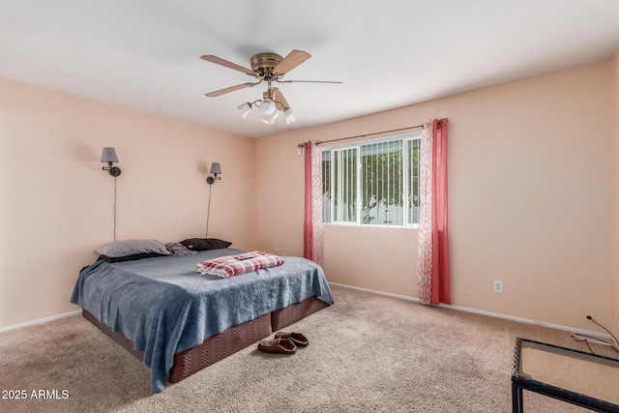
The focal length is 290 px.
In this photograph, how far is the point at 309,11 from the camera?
1918mm

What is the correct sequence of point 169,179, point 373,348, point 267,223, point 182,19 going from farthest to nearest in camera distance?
point 267,223
point 169,179
point 373,348
point 182,19

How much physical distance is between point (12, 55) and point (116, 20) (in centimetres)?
125

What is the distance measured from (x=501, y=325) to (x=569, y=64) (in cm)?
250

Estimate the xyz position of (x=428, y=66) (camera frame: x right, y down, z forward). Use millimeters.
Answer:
(1089, -1278, 2670)

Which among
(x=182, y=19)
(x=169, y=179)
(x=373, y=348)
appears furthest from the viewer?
(x=169, y=179)

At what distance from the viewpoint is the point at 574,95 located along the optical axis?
2.71 metres

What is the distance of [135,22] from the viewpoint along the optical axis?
2020 mm

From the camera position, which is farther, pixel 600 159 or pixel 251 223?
pixel 251 223

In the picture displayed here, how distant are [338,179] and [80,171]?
323 cm

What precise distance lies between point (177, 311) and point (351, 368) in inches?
51.0

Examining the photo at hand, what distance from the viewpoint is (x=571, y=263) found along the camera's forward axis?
2729 millimetres

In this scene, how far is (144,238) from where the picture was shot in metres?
3.91

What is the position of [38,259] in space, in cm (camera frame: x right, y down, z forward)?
(-282, 55, 305)

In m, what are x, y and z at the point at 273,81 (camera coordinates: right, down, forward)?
(-0.35, -1.19, 2.79)

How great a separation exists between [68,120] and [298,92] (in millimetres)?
2580

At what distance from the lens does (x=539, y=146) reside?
2871 mm

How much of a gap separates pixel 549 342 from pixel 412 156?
230 centimetres

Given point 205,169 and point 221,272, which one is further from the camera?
point 205,169

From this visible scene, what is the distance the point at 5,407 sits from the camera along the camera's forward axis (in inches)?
67.6

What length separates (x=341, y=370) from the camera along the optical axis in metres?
2.09

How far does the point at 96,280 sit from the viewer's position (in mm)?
2830

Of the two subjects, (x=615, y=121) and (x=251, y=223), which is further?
(x=251, y=223)
